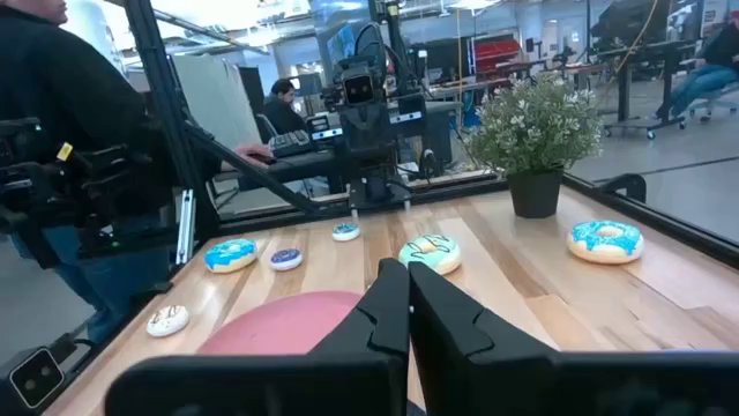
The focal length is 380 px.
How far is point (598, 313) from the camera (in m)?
0.368
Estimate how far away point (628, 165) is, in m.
3.051
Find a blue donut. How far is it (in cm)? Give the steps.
Pixel: (232, 252)
Opposite edges: (207, 264), (255, 245)
Apparent size = sqrt((255 - 207)^2 + (264 - 245)^2) = 52 px
Physical size ≈ 8.0 cm
Distance = focal length * physical size / apparent size = 380 * 8.0 / 52 = 58.5 cm
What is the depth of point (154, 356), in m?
0.422
